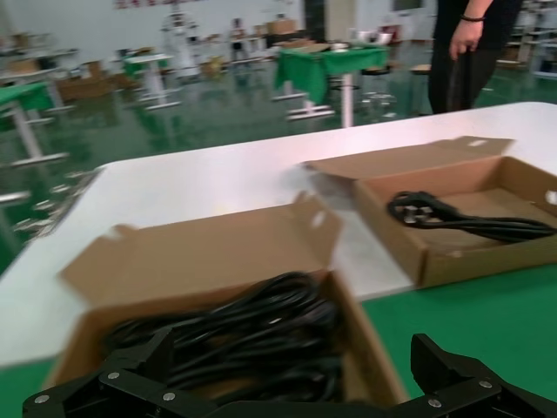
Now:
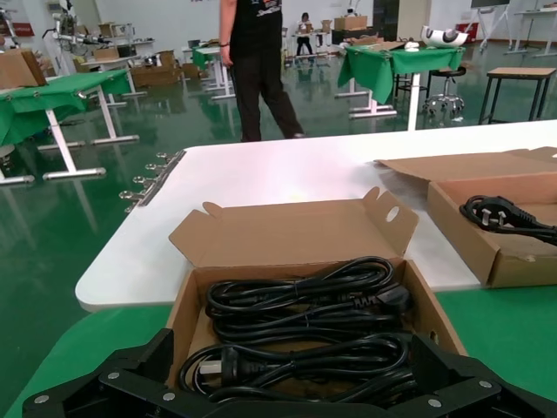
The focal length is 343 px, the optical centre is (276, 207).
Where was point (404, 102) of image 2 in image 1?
[339, 101]
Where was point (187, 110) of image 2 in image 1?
[122, 122]
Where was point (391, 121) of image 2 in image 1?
[329, 120]
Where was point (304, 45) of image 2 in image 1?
[239, 51]
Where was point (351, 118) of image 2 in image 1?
[289, 120]
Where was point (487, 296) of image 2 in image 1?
[420, 298]
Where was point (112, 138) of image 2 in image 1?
[36, 158]
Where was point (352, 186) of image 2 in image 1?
[281, 191]
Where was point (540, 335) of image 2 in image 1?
[473, 335]
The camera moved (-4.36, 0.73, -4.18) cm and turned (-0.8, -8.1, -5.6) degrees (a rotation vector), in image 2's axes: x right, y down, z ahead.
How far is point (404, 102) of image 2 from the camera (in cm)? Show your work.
Same point in image 1: (339, 101)
Lens distortion: small
Corrected for the turn = (339, 101) rotated by (0.8, 8.1, 5.6) degrees = (402, 101)
Shift in x = 402 − 404 = -2 px, too small to triangulate
Estimated depth ≈ 389.4 cm
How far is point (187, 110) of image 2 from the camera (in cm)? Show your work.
Same point in image 1: (122, 122)
Lens distortion: small
Corrected for the turn = (122, 122) rotated by (0.8, 8.1, 5.6) degrees = (185, 110)
Shift in x = 185 − 187 = -2 px, too small to triangulate
Estimated depth ≈ 451.0 cm
